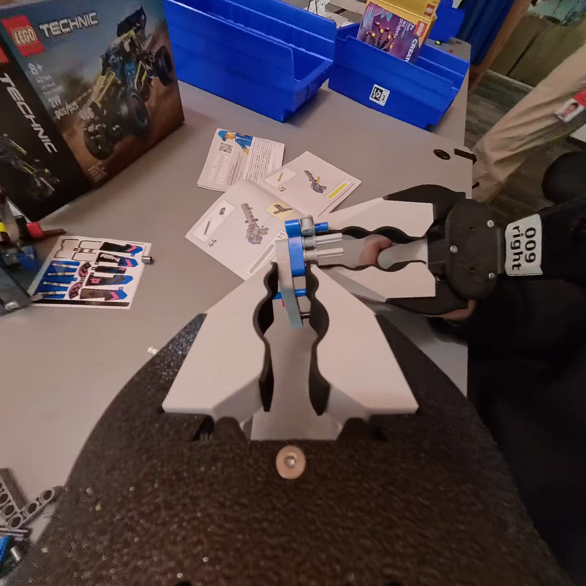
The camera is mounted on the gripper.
From the camera's point of view, is the grey-and-blue assembly seen at (296, 253) or the table seen at (127, 333) farther away?
A. the table
B. the grey-and-blue assembly

A.

When you look at this picture and think about how far things are from the camera, which would you say is nearer, point (251, 204) or point (183, 347)?
A. point (251, 204)
B. point (183, 347)

B.

Which is farther away in this picture, point (513, 378) or point (307, 424)?
A. point (513, 378)
B. point (307, 424)

A.

What distance is point (265, 307) from the camera at?
A. 19.9 cm
B. 5.3 cm
C. 10.2 cm

C.

Report the depth value at point (72, 305).
A. 76.1 cm
B. 21.6 cm
C. 40.5 cm

B.

How far off is point (308, 420) from whoever took this picture?
A. 37.6 cm
B. 20.3 cm
C. 69.7 cm
D. 10.9 cm

B.

